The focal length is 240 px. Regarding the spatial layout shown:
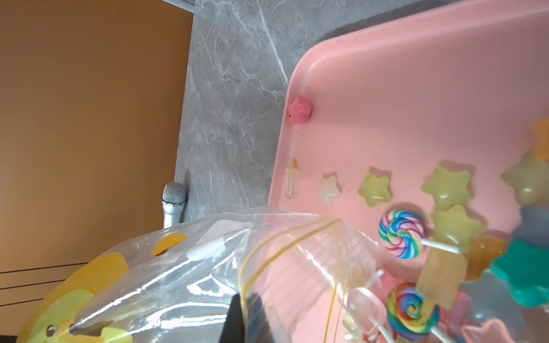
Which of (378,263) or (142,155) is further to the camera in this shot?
(142,155)

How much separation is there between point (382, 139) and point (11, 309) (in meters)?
0.778

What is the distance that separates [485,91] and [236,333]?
15.4 centimetres

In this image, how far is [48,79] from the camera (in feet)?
1.408

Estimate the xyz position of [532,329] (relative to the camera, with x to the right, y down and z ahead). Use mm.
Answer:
(101, 58, 110)

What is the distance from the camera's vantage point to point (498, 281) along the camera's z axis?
0.119 metres

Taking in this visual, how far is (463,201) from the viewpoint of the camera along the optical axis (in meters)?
0.137

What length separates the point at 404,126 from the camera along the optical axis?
0.161m

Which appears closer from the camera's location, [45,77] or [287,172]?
[287,172]

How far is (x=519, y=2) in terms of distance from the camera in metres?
0.123

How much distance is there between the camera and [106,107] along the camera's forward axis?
1.617ft

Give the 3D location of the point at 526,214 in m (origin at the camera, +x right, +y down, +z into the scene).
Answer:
(0.109, 0.018, 0.120)

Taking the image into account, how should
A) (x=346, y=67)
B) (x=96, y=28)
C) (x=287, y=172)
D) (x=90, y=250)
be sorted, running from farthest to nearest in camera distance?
(x=90, y=250) > (x=96, y=28) > (x=287, y=172) > (x=346, y=67)

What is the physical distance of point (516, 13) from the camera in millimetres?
125

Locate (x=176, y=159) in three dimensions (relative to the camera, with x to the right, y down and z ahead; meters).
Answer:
(-0.256, -0.030, 0.601)

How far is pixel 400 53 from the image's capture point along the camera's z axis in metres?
0.166

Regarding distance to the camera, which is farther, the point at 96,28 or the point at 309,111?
the point at 96,28

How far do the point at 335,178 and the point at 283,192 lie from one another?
0.062 meters

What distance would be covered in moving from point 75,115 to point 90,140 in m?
0.055

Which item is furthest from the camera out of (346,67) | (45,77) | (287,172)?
(45,77)

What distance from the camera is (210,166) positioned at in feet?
1.314

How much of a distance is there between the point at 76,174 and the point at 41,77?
7.53 inches

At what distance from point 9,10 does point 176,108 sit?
33.1 cm
